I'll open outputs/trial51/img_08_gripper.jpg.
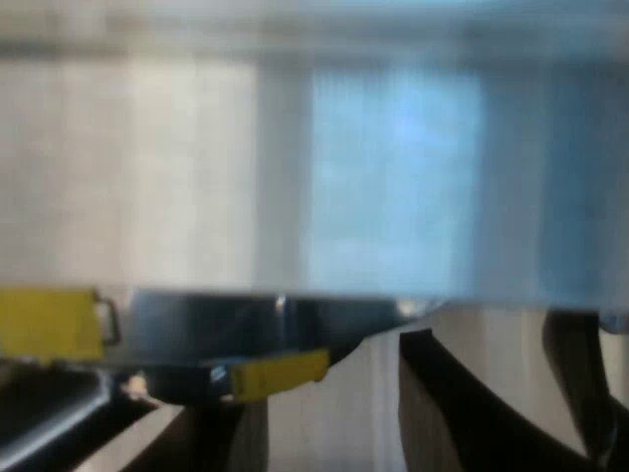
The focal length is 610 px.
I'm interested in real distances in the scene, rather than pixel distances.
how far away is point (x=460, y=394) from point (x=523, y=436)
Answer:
0.012 metres
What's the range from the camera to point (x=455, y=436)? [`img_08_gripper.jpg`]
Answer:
0.076 metres
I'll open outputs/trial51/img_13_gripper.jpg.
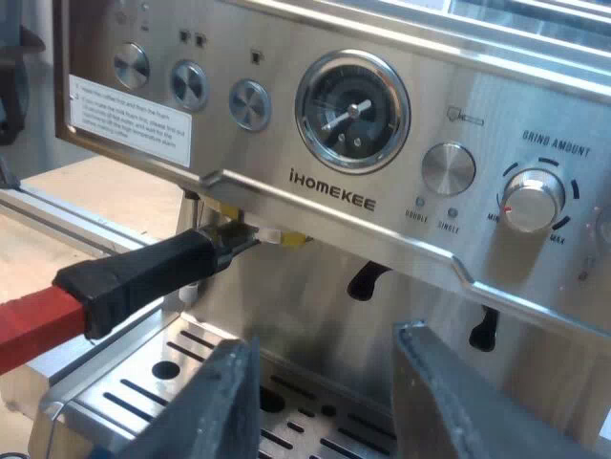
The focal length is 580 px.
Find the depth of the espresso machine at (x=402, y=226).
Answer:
0.231 metres
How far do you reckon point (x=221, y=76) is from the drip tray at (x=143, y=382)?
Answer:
0.233 metres
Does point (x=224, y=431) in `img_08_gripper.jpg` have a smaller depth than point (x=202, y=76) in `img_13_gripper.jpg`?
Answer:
Yes
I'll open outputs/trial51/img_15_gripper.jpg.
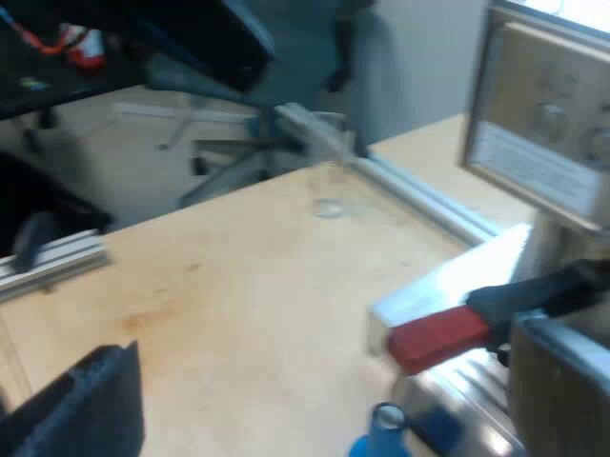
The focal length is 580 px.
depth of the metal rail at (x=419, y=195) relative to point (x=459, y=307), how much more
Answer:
0.387 metres
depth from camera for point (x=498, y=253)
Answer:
0.564 metres
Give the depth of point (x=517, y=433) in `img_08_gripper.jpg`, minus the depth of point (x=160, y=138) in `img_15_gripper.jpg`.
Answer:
-2.192 metres
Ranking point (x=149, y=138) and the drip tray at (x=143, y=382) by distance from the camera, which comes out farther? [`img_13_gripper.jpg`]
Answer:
The drip tray at (x=143, y=382)
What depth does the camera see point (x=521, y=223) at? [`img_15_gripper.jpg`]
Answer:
0.692 metres
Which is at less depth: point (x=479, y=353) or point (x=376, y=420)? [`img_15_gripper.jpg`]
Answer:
Point (x=376, y=420)
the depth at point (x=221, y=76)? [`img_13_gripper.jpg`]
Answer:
0.242 metres
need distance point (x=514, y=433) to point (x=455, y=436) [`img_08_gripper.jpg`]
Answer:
0.007 metres
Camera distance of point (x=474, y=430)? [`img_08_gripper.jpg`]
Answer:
0.076 metres
